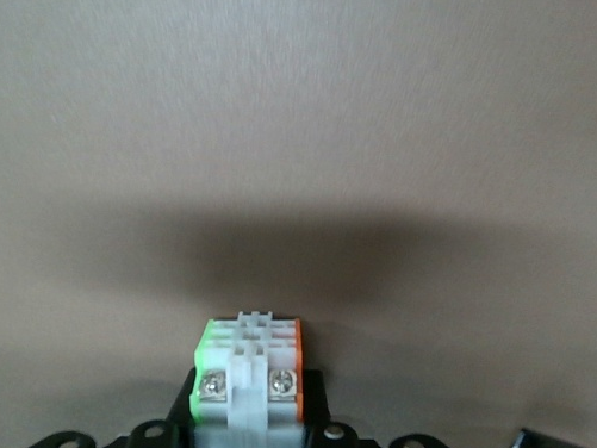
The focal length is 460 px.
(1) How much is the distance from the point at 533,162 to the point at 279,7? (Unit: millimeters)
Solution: 91mm
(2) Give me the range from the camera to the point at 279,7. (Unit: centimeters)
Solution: 13cm
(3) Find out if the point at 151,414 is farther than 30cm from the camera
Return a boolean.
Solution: false
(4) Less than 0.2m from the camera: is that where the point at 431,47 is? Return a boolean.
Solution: true
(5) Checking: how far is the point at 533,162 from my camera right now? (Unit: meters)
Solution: 0.15m
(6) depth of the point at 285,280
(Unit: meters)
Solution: 0.15m
